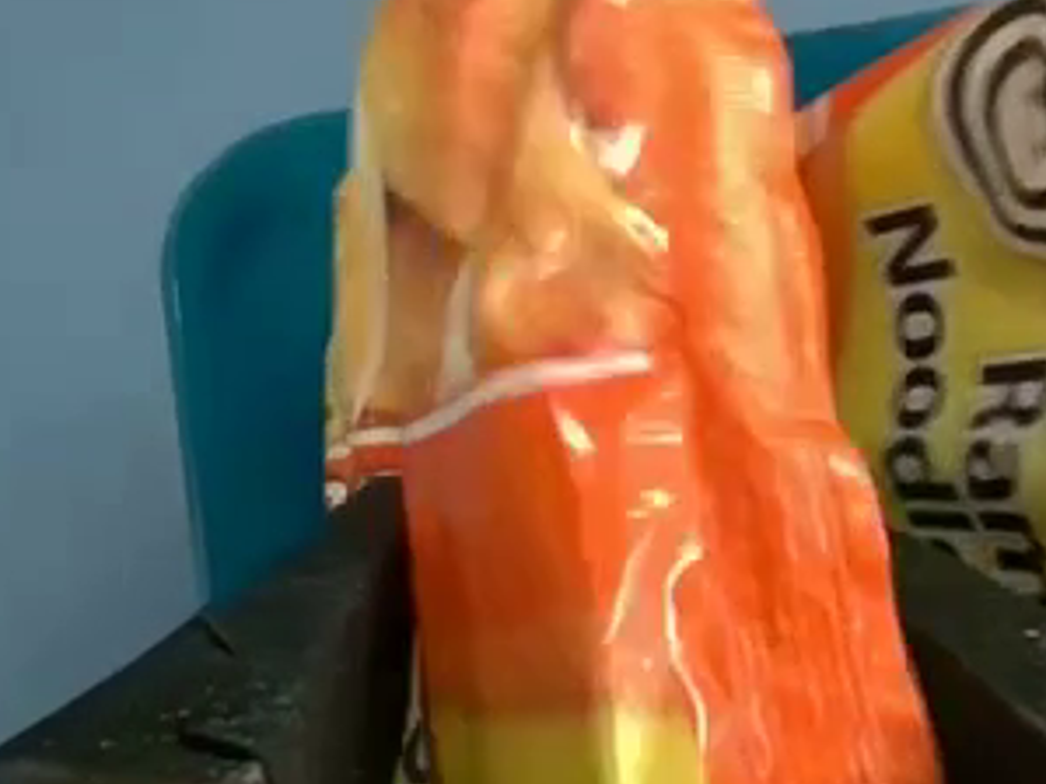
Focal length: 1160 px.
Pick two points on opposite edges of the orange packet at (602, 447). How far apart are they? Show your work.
Physical size ≈ 3.2 cm
Edges: (403, 485), (830, 404)
Apparent size = sqrt((830 - 403)^2 + (485 - 404)^2) = 435 px
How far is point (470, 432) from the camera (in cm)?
8.2
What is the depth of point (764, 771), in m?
0.071
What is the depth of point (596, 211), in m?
0.084
